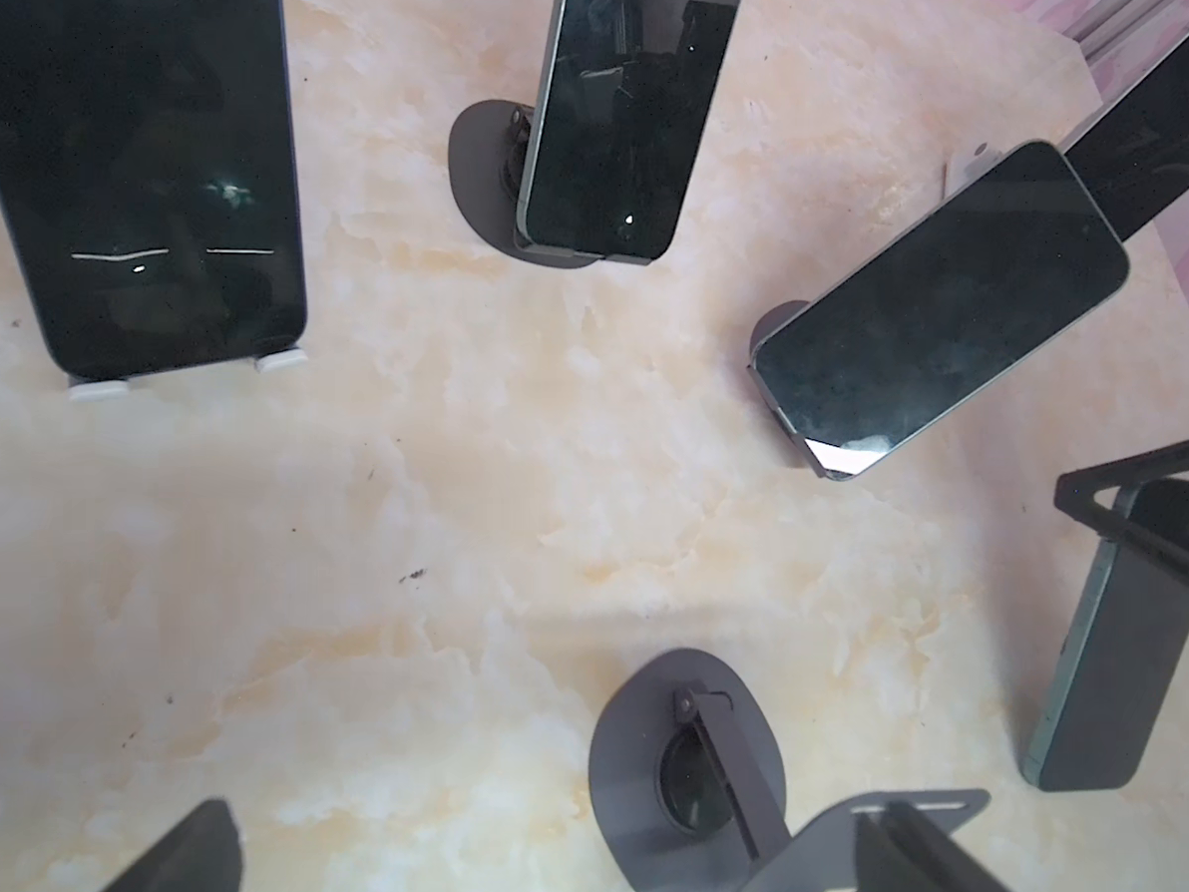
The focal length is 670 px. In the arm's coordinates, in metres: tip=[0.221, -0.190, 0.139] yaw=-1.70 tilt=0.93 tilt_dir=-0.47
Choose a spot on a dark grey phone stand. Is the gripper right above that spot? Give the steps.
Dark grey phone stand: pixel (683, 759)
Going straight down, the gripper lands at: (360, 799)
Error right in the image ≈ 0.114 m
Error up in the image ≈ 0.010 m
Image right, in the arm's axes = (cos(yaw), sin(yaw)) = (cos(-1.70), sin(-1.70)) = (-0.129, -0.992)
Image up, in the arm's axes = (-sin(yaw), cos(yaw)) = (0.992, -0.129)
Move = error right × image right + error up × image up = 0.114 × (-0.129, -0.992) + 0.010 × (0.992, -0.129) = (-0.005, -0.114) m
Target = tip + move = (0.221, -0.190) + (-0.005, -0.114) = (0.216, -0.304) m
Length of the move = √((-0.005)² + (-0.114)²) = 0.114 m
Lined up (within 0.02 m)? 0.114 ≥ 0.02, so no
